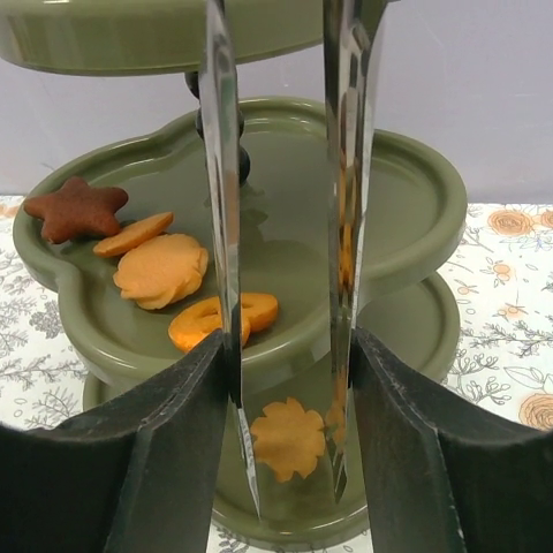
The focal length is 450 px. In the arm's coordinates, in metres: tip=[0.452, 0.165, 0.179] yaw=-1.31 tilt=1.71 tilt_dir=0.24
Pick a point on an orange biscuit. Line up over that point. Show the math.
Orange biscuit: at (150, 227)
Going straight down, the gripper lands at: (333, 516)
Gap right in the image ≈ -0.070 m
Gap up in the image ≈ 0.083 m
Image right, in the arm's axes = (cos(yaw), sin(yaw)) = (cos(-1.31), sin(-1.31)) = (0.258, -0.966)
Image up, in the arm's axes = (-sin(yaw), cos(yaw)) = (0.966, 0.258)
Move = gap right × image right + gap up × image up = -0.070 × (0.258, -0.966) + 0.083 × (0.966, 0.258) = (0.062, 0.089) m
Goal = tip + move = (0.452, 0.165) + (0.062, 0.089) = (0.514, 0.254) m
Length of the move = √(0.062² + 0.089²) = 0.108 m
Already lined up (within 0.02 m)? 0.108 ≥ 0.02, so no
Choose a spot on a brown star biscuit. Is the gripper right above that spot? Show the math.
Brown star biscuit: at (81, 210)
Going straight down, the gripper lands at: (333, 516)
Gap right in the image ≈ -0.111 m
Gap up in the image ≈ 0.102 m
Image right, in the arm's axes = (cos(yaw), sin(yaw)) = (cos(-1.31), sin(-1.31)) = (0.258, -0.966)
Image up, in the arm's axes = (-sin(yaw), cos(yaw)) = (0.966, 0.258)
Move = gap right × image right + gap up × image up = -0.111 × (0.258, -0.966) + 0.102 × (0.966, 0.258) = (0.070, 0.134) m
Goal = tip + move = (0.452, 0.165) + (0.070, 0.134) = (0.522, 0.299) m
Length of the move = √(0.070² + 0.134²) = 0.151 m
Lined up (within 0.02 m)? 0.151 ≥ 0.02, so no
